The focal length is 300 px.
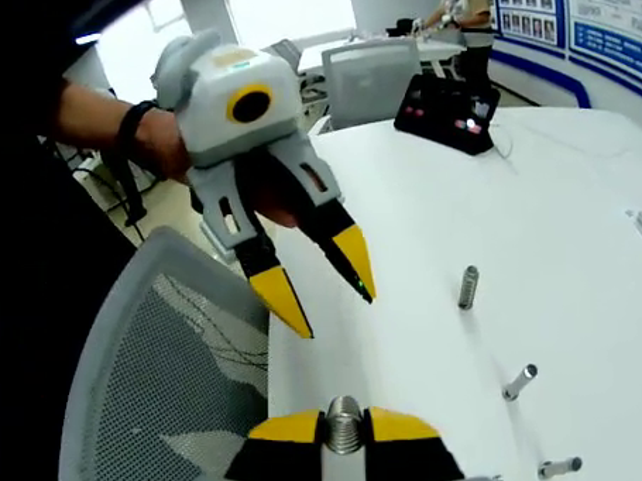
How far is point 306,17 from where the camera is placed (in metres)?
3.345

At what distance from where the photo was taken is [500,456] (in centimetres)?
16.3

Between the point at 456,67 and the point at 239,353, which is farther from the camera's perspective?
the point at 456,67

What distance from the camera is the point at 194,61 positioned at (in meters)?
0.135

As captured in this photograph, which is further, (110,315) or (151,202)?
(151,202)

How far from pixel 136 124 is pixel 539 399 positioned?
445 mm

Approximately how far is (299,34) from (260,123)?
14.553 ft

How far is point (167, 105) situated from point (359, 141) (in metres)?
0.533

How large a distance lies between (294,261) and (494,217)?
0.940 ft

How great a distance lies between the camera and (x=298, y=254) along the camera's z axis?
0.407 meters

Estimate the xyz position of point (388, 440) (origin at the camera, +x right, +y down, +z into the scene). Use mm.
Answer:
(19, 60, 72)

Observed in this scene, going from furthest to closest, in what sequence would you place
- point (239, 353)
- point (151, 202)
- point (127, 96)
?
point (127, 96) > point (151, 202) > point (239, 353)

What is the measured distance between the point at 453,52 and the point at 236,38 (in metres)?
3.246

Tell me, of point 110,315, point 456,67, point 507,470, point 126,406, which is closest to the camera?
point 507,470

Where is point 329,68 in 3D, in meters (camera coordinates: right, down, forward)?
(0.024, -0.805, 1.218)

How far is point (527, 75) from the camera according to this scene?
2.259m

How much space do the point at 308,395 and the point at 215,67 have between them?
0.275 metres

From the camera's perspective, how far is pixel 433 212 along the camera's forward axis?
1.320 feet

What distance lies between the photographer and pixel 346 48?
117.2 centimetres

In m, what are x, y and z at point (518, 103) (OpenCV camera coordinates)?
(2.054, -1.545, 2.424)

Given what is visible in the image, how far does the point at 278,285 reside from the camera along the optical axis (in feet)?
0.541

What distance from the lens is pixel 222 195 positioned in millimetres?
176

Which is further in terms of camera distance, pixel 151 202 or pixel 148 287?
pixel 151 202
